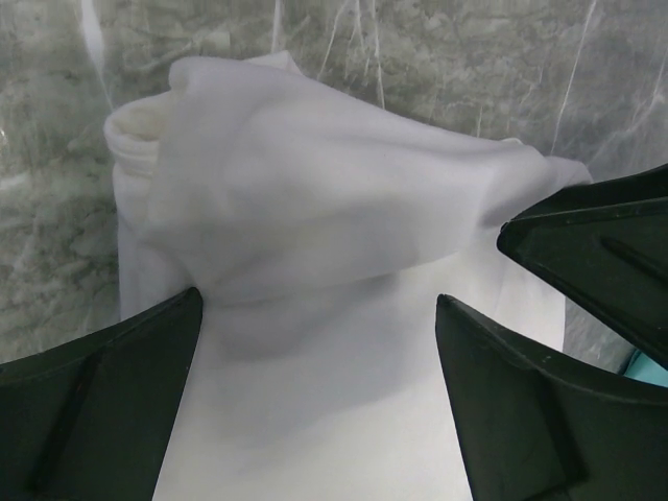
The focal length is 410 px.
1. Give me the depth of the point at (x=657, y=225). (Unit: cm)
13.4 cm.
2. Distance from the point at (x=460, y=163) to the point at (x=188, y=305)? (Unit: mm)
116 mm.
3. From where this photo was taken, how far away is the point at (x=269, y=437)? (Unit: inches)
6.6 in.
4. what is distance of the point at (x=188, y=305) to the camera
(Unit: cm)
13.7 cm.
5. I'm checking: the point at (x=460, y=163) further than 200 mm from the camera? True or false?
False.
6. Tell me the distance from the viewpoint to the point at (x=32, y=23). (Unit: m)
0.114 m.
